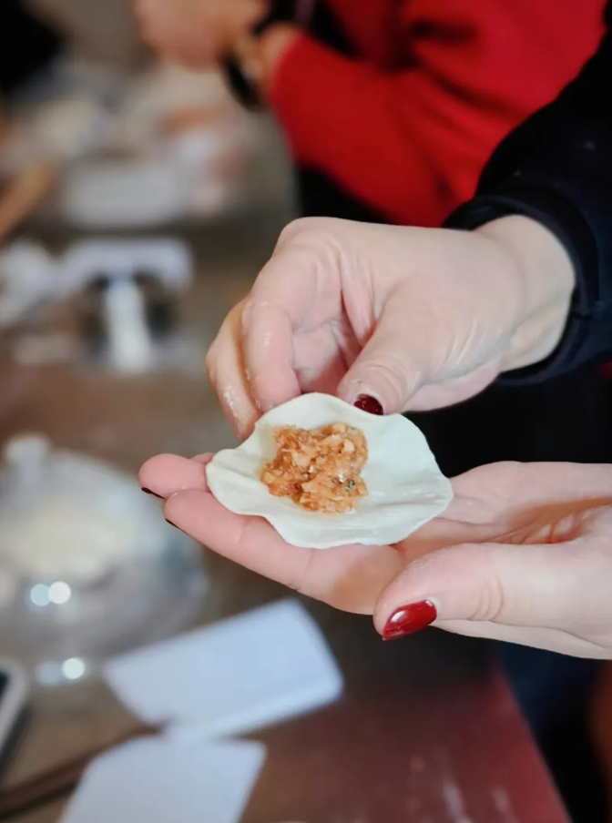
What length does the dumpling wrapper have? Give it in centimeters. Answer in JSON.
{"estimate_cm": 8.0}

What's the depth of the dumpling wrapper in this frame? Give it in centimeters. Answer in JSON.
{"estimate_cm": 40.1}

